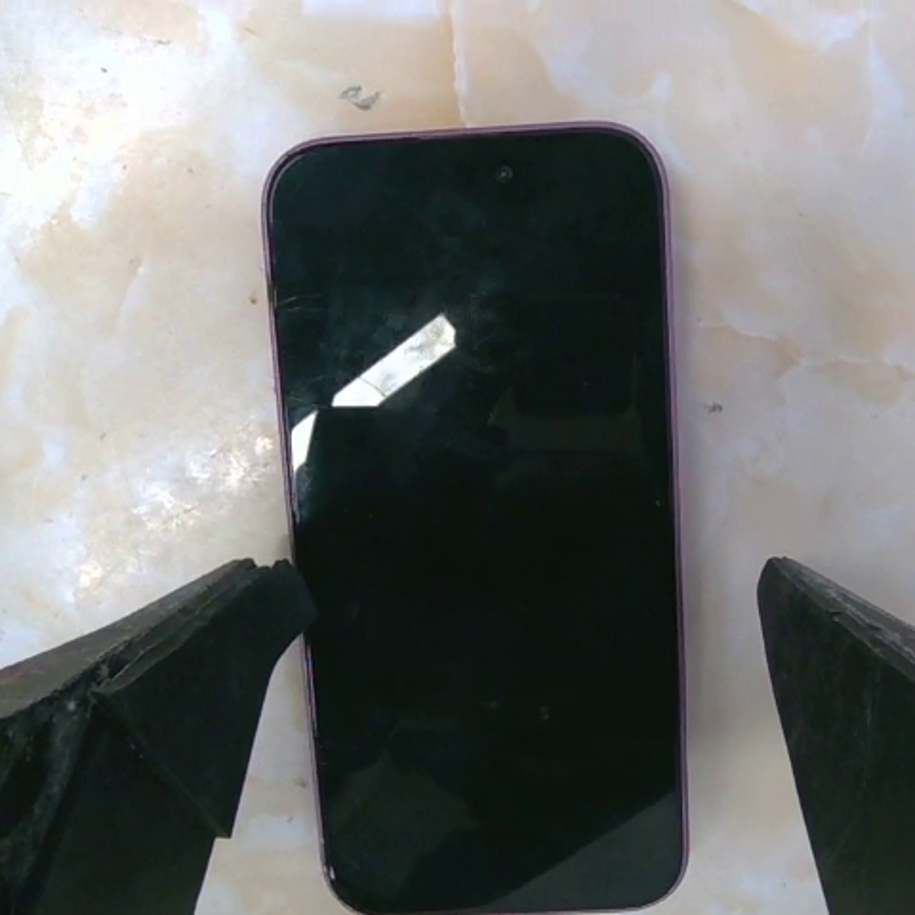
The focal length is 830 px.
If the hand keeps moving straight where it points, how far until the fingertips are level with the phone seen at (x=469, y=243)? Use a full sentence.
Counting only the direction the gripper points, the phone seen at (x=469, y=243) is ahead of the jaw tips by 4.3cm.

